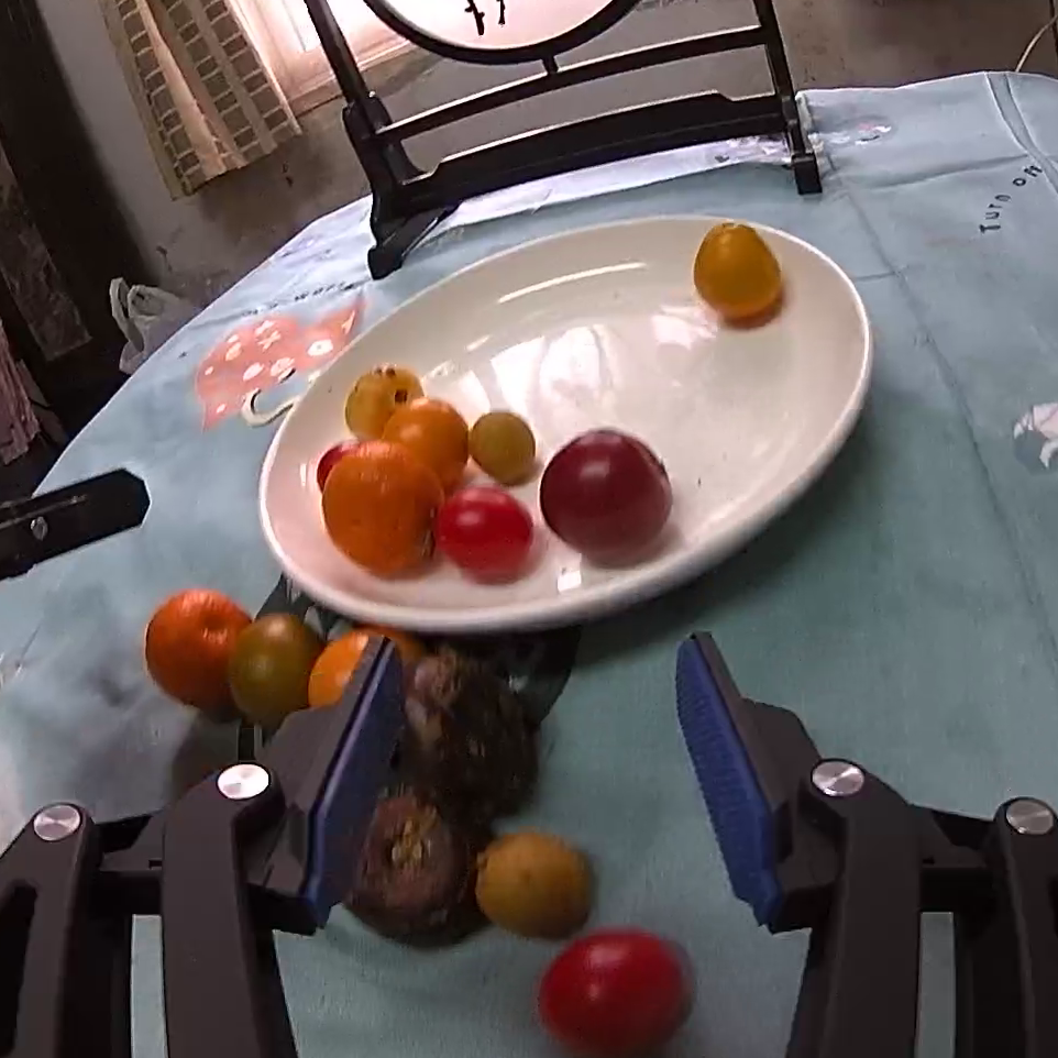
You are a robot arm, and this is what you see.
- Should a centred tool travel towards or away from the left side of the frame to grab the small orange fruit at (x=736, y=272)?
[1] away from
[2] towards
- 1
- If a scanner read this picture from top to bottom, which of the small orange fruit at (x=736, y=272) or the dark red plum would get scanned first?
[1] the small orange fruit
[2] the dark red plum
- 1
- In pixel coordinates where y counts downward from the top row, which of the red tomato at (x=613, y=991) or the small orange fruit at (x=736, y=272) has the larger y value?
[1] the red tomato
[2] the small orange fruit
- 1
